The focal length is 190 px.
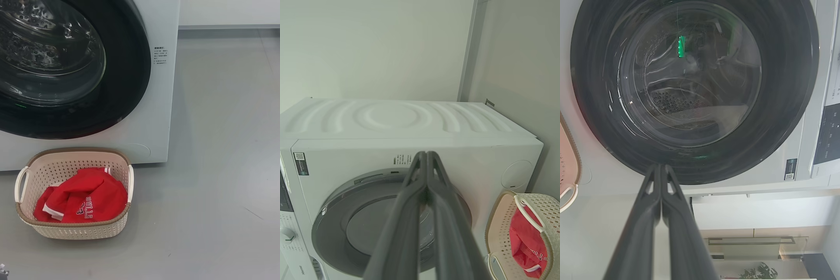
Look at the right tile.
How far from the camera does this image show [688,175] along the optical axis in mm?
406

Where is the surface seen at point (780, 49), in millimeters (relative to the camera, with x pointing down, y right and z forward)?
(-128, 113, 304)

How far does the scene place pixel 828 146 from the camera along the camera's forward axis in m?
0.39

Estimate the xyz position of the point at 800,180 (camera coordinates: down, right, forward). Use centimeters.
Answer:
(8.1, 19.2, 41.3)

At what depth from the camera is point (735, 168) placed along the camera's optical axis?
1.250 ft

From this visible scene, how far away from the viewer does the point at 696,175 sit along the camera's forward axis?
1.318ft

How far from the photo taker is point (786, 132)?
0.34 meters

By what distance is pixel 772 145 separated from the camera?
13.93 inches

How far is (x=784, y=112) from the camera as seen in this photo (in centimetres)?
33.2

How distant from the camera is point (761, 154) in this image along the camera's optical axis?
0.36 meters

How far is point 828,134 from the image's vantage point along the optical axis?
0.38 meters
